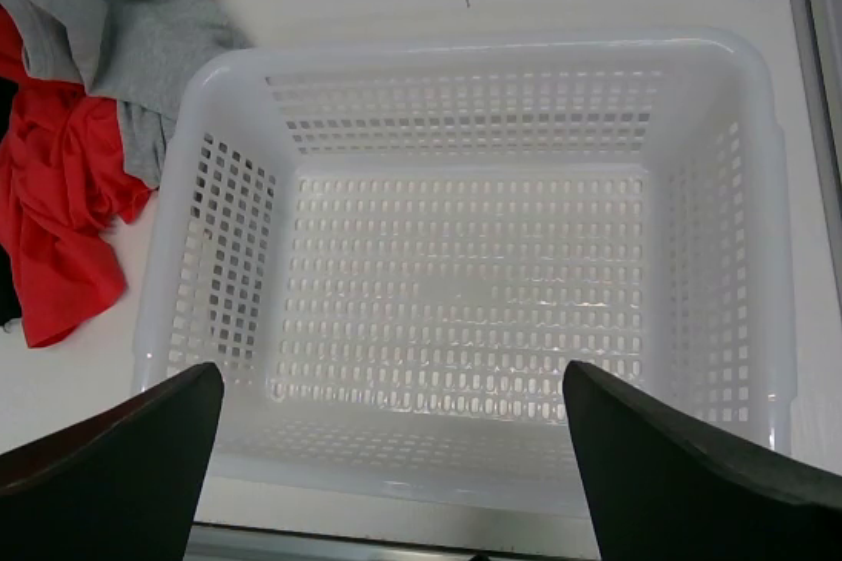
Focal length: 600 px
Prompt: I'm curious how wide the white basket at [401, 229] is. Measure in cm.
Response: 35.1

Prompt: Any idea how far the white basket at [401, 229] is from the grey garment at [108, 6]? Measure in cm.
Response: 27.2

